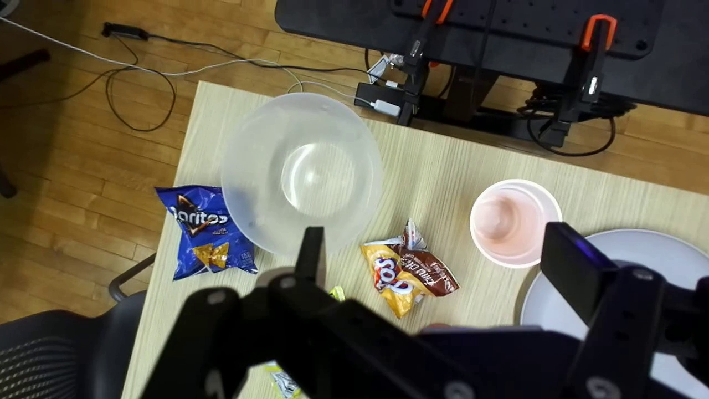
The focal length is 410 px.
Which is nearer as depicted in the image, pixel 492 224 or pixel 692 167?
pixel 492 224

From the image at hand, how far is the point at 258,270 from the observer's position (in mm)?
580

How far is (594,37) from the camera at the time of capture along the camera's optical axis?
46.7 centimetres

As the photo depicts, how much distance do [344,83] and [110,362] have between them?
1042 mm

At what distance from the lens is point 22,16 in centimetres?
161.3

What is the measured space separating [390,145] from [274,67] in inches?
40.22

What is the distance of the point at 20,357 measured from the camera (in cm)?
77.0

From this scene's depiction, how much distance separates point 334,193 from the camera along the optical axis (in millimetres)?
568

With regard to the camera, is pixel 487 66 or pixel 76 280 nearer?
pixel 487 66

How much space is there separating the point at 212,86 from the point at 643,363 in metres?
0.63

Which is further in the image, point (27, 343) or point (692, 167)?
point (692, 167)

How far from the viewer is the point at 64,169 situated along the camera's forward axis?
1.59 meters

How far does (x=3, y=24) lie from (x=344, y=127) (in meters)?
1.89

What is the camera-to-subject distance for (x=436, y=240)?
55.0cm

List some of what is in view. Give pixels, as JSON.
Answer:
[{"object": "frosted clear bowl", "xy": [309, 172]}]

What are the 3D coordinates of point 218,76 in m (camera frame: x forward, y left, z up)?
(1.470, 0.501, 0.445)

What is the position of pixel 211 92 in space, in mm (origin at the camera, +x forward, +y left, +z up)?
(602, 215, 159)

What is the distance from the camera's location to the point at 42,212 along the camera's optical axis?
160.1 centimetres
